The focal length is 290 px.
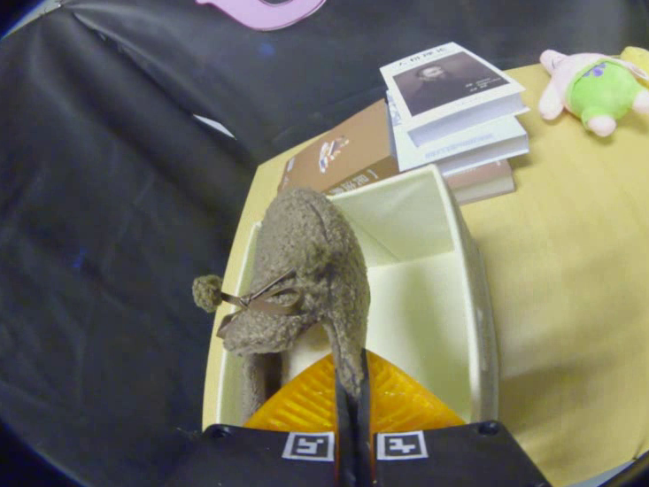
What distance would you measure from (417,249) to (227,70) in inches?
31.36

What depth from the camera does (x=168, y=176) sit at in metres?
0.706

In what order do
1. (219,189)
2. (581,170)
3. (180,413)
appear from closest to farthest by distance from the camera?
(581,170)
(180,413)
(219,189)

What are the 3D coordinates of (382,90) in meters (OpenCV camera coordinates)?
(0.153, -0.497, 0.704)

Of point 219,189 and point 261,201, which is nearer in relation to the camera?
point 261,201

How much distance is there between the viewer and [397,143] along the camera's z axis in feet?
1.209

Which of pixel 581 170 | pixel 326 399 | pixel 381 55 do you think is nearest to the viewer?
pixel 326 399

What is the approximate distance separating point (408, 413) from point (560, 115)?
1.646 ft

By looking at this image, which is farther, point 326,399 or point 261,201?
point 261,201

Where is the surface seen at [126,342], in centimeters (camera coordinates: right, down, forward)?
(-44.3, 24.3, 49.3)

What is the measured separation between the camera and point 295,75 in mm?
691

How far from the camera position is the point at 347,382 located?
111 mm

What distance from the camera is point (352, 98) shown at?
74.4 centimetres

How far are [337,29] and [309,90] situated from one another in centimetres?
23.5

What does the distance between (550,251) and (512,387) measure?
0.586 ft

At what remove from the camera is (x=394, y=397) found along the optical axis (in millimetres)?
98

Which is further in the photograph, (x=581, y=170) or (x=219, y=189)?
(x=219, y=189)

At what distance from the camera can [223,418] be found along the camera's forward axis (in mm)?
191

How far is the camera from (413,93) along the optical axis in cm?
35.9

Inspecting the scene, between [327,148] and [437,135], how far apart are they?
0.231m

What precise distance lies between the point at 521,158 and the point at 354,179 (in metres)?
0.248

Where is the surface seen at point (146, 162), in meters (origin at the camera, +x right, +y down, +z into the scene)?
(-0.488, -0.247, 0.653)

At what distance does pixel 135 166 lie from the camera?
0.622 meters
